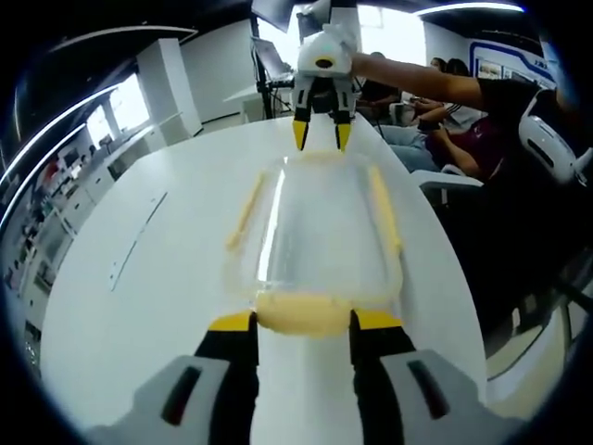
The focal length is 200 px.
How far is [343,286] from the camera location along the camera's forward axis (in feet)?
0.654

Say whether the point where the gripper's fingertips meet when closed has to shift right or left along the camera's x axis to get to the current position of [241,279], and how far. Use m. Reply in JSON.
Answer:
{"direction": "left", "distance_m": 0.070}

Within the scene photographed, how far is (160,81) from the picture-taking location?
243.4cm

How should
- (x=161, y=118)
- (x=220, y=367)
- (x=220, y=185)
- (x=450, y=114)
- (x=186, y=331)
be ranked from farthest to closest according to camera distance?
1. (x=161, y=118)
2. (x=450, y=114)
3. (x=220, y=185)
4. (x=186, y=331)
5. (x=220, y=367)

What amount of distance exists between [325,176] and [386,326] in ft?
0.995

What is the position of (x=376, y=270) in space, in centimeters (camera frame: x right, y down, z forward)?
(8.8, 5.7, 20.9)

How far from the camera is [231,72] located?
11.156 ft

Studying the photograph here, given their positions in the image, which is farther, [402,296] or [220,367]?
[402,296]

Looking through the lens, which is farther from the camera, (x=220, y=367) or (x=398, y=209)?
(x=398, y=209)

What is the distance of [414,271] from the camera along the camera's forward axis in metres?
0.199

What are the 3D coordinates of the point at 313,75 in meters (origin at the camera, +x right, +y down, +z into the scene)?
(0.020, -0.221, 0.236)

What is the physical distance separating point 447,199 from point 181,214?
66.7 centimetres

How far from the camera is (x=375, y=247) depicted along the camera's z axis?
0.754ft

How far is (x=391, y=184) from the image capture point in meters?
0.318

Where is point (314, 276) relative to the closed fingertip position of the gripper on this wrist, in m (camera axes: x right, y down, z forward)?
(0.019, 0.012, 0.090)

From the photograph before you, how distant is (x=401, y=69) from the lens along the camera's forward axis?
0.266m

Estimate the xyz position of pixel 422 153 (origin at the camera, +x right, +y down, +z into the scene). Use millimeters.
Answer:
(573, -316, 741)

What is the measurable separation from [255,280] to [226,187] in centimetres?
23.0

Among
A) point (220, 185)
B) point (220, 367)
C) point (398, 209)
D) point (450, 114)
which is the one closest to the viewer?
point (220, 367)

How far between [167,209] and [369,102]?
1764 millimetres

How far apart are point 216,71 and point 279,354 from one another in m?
5.241

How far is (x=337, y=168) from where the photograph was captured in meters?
0.369

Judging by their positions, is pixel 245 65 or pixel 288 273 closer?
pixel 288 273

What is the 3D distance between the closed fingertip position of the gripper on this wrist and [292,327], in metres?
0.025

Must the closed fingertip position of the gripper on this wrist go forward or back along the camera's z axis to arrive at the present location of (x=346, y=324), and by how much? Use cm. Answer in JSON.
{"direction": "back", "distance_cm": 2.3}

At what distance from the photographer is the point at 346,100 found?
0.247 meters

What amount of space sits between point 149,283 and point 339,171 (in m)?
0.391
